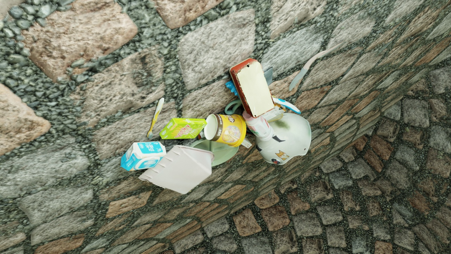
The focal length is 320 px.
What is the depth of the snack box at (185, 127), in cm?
110.0
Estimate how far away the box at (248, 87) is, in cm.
97.4
